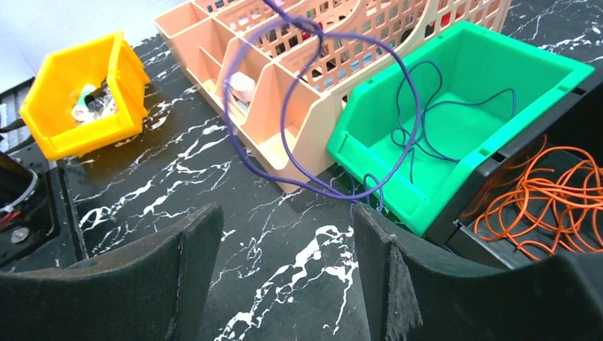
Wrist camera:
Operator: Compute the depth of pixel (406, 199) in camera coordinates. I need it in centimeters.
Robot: 24.3 cm
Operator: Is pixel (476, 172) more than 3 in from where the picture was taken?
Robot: yes
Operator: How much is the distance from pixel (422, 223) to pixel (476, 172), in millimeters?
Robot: 54 mm
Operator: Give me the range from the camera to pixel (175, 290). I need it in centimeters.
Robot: 9.2 cm
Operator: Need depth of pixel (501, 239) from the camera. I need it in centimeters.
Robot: 24.5 cm
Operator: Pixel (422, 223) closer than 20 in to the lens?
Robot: yes
